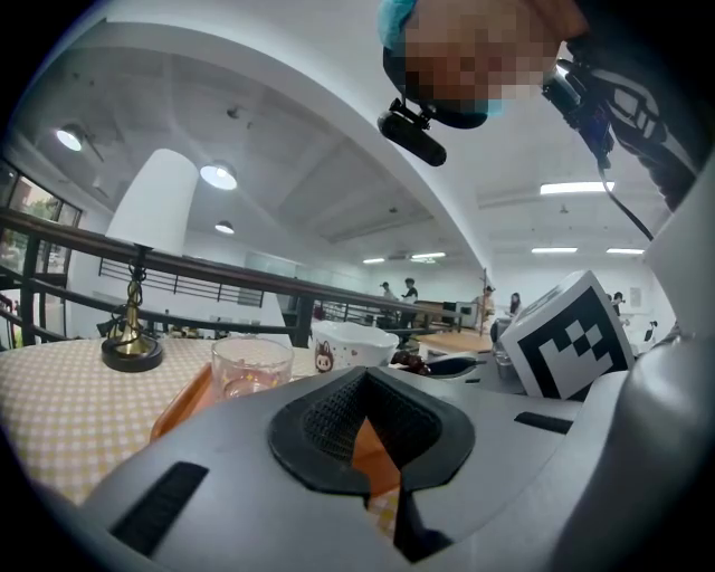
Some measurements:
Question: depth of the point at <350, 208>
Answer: 451.5 cm

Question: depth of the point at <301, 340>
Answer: 74.0 cm

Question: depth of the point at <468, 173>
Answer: 259.7 cm

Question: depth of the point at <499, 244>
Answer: 439.7 cm

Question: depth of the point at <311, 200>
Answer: 436.4 cm

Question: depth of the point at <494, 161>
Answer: 211.9 cm

